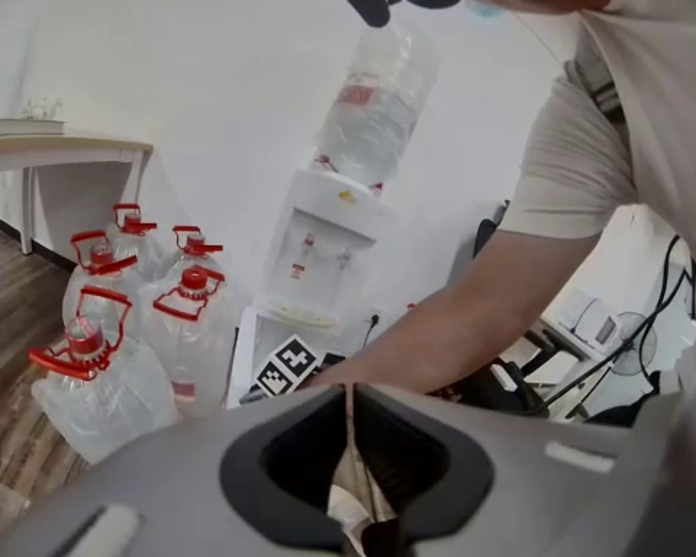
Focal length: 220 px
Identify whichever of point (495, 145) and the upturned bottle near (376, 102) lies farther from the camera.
point (495, 145)
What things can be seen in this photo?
Water dispenser, plastic jugs, table, fan, cables, a person's arm, black-and-white marker, gripper.
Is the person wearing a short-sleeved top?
Yes, a pale short-sleeved one.
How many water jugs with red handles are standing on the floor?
There are five jugs with red handles on the floor.
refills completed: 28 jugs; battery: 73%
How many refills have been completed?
28 jugs have been refilled.
